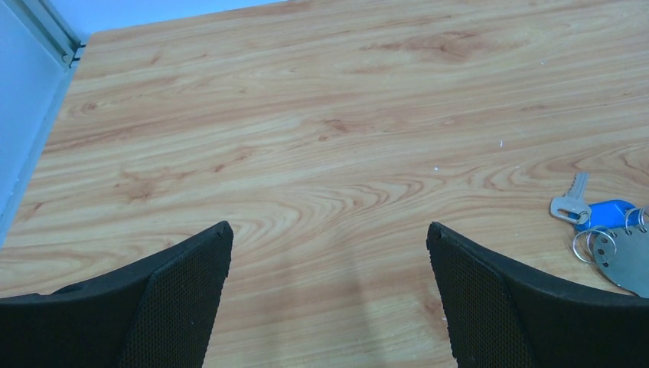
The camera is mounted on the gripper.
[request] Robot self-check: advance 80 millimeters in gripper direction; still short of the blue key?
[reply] no
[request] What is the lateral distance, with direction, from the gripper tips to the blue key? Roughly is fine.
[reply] right by 202 millimeters
